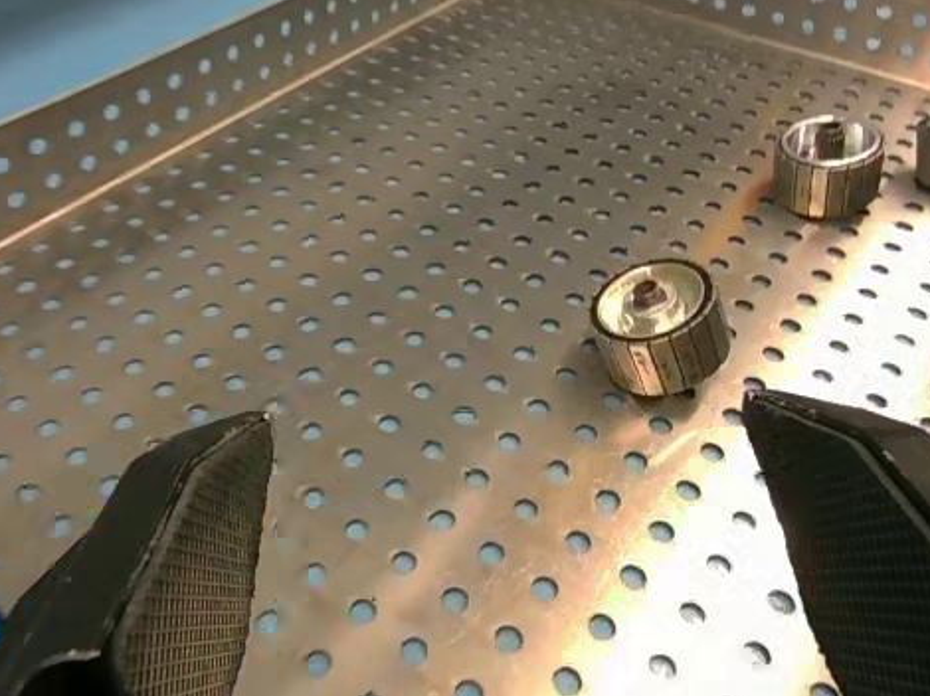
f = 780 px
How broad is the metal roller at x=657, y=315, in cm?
3.7
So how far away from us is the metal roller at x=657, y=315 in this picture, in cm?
23.2
